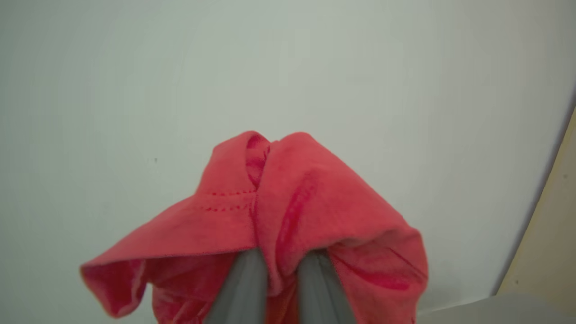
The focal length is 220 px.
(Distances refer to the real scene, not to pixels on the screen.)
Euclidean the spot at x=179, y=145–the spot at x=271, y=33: 10.5 in
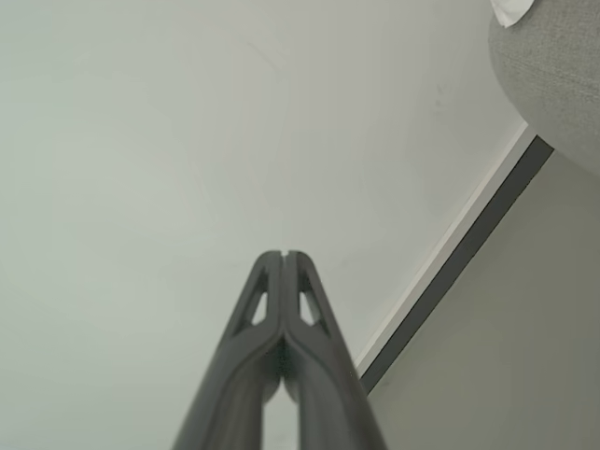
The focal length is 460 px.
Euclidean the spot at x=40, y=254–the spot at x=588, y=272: 30.8 in
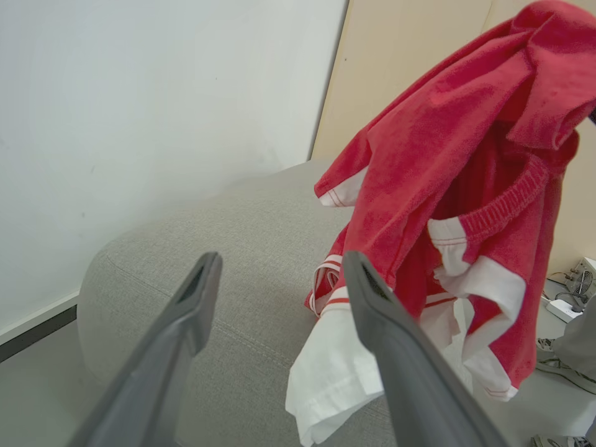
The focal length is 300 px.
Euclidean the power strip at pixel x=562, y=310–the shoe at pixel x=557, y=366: 18.7 in
